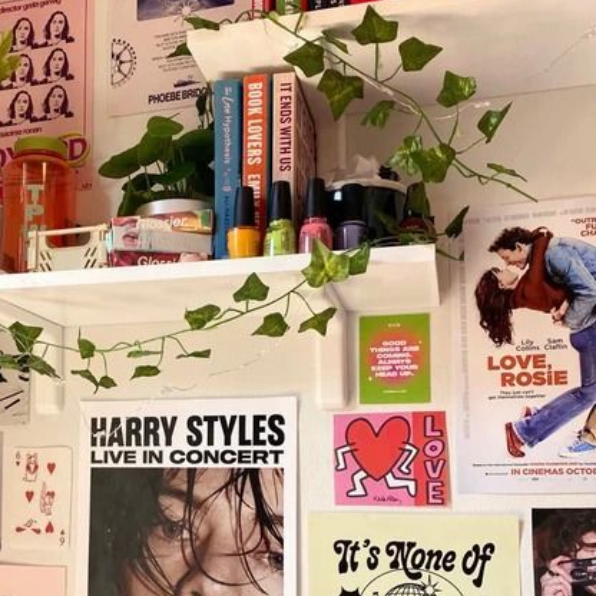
How long is the row of books at pixel (260, 145)?

~16.5 centimeters

is the row of books at pixel (260, 145) thinner than 13 centimeters across

Yes

Quick one: is the playing card at pixel (39, 497) under 11 centimeters wide?

Yes

how long is the playing card at pixel (39, 497)

~10.2 centimeters

How wide must the gripper open to fit around the small jar?

~6.9 centimeters

Measure longest side of the nail polish bottle at pixel (244, 227).

~5.8 centimeters

Tell me how long the small jar is, end to end.

~13.3 centimeters

